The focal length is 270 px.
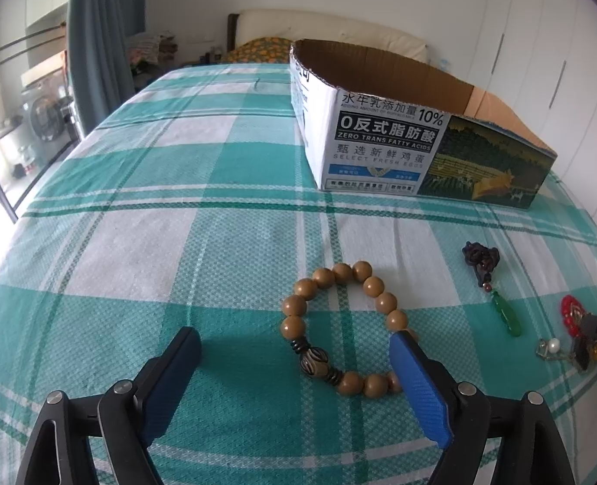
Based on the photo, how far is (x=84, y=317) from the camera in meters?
0.108

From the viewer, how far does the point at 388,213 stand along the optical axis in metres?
0.190

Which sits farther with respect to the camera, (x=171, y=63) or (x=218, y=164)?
(x=171, y=63)

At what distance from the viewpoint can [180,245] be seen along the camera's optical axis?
0.490 feet

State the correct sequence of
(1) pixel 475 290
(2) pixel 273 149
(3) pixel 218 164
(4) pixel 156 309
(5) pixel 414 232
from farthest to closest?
1. (2) pixel 273 149
2. (3) pixel 218 164
3. (5) pixel 414 232
4. (1) pixel 475 290
5. (4) pixel 156 309

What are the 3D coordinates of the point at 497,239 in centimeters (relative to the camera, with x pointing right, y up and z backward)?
(17.6, 0.6, -19.0)

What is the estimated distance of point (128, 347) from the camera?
4.06 inches

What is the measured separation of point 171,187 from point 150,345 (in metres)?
0.126

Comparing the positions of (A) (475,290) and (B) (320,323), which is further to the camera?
(A) (475,290)

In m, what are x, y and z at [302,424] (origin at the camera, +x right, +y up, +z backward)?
(0.002, -0.075, -0.092)

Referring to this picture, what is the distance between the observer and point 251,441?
85mm

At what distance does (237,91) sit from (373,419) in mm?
430

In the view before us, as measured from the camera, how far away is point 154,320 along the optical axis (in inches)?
4.55

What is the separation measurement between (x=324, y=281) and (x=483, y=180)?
18.7cm

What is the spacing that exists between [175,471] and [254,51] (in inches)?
84.82

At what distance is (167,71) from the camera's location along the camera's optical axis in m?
1.716

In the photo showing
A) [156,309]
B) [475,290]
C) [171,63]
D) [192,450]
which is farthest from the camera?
[171,63]

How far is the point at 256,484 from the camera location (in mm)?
72

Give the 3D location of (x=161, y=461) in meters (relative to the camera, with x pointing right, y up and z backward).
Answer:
(-0.056, -0.088, -0.071)

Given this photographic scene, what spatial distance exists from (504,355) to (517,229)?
6.16 inches

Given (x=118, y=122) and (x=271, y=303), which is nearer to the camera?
(x=271, y=303)

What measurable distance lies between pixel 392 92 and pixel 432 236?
0.815ft

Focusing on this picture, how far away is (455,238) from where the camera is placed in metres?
0.182
